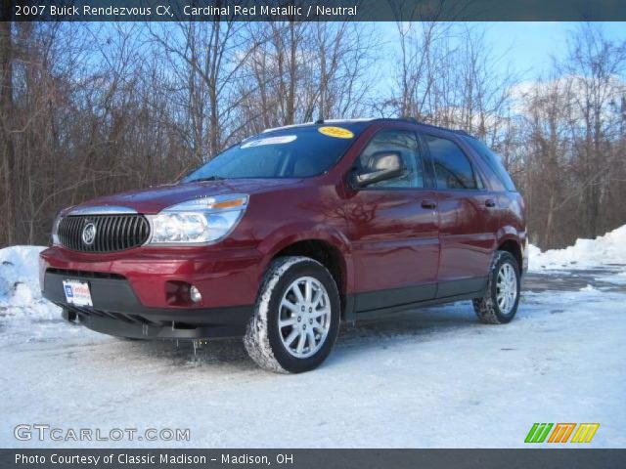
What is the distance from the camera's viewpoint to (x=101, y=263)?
145 inches

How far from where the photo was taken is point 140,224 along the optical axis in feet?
12.1

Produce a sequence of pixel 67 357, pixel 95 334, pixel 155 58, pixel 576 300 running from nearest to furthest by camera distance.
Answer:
pixel 67 357
pixel 95 334
pixel 576 300
pixel 155 58

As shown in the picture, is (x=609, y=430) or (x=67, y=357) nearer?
(x=609, y=430)

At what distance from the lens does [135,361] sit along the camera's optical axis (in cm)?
425

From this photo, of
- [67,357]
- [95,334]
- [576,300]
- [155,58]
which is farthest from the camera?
[155,58]

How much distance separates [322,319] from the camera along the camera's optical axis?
4059mm

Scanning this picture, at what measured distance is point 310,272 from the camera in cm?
399

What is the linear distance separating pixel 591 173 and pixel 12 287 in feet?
87.6

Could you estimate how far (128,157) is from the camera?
12062mm

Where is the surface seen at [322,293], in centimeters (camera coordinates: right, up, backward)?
(6, -40, -405)

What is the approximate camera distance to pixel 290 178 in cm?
425

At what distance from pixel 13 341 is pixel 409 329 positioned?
341cm

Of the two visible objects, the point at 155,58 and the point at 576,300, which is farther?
the point at 155,58

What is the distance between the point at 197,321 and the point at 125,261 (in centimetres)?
57

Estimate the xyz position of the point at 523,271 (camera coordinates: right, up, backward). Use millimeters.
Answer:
(2292, -399, -6512)

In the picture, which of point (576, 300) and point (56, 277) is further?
point (576, 300)

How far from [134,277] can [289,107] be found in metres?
10.1

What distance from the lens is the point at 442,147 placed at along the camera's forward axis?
18.4 ft

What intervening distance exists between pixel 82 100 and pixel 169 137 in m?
1.81

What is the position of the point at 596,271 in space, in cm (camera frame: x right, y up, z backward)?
(553, -72, -1169)

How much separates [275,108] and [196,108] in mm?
1776

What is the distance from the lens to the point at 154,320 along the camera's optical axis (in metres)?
3.55
